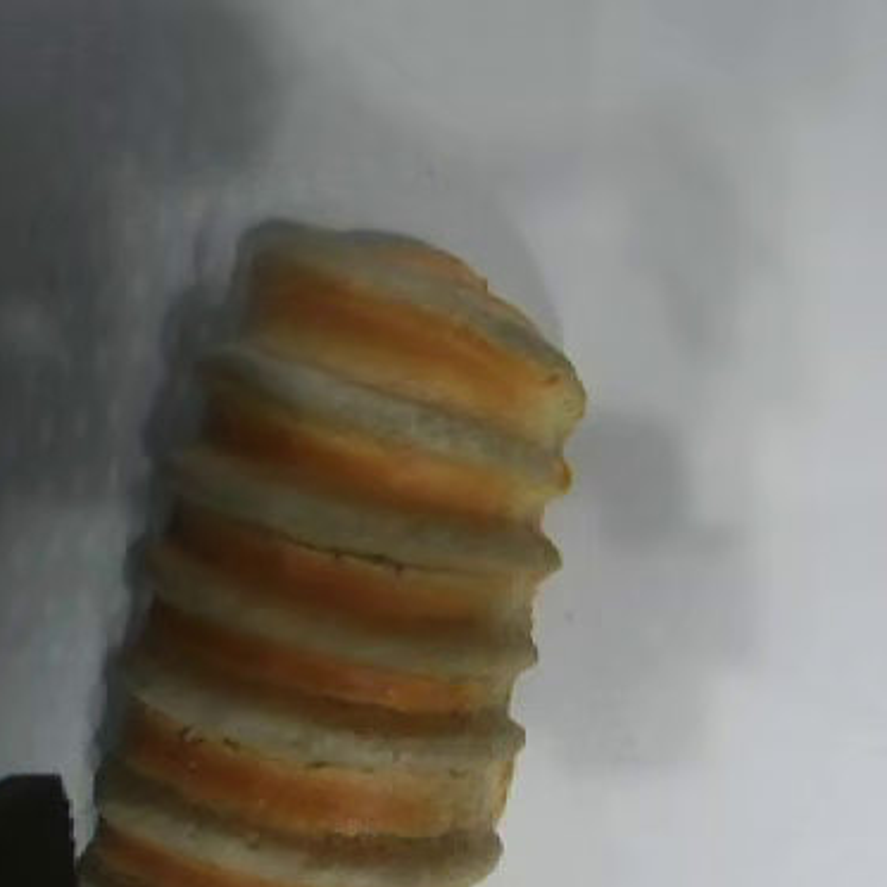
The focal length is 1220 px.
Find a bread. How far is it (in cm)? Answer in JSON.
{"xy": [305, 778], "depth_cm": 19.5}
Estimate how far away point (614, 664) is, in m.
0.226
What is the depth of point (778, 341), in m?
0.223
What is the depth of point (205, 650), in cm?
20.1
